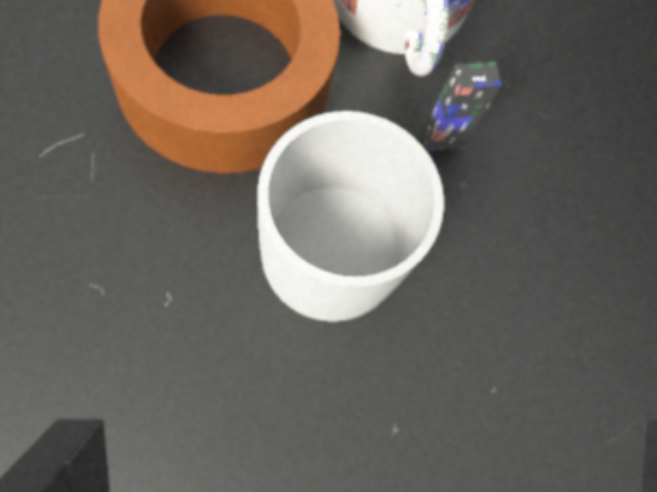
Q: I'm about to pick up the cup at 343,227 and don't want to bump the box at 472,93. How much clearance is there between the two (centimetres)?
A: roughly 4.0 cm
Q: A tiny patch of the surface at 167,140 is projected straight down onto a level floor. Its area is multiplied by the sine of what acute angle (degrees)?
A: roughly 0°
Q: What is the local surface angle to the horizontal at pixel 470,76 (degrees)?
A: roughly 2°
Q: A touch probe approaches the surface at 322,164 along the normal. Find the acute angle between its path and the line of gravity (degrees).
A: roughly 88°
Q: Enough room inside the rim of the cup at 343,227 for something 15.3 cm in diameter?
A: no
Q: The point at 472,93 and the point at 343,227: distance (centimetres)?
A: roughly 9.3 cm
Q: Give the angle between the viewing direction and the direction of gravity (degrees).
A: roughly 18°
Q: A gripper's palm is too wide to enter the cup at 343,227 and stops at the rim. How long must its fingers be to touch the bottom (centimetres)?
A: roughly 7.3 cm
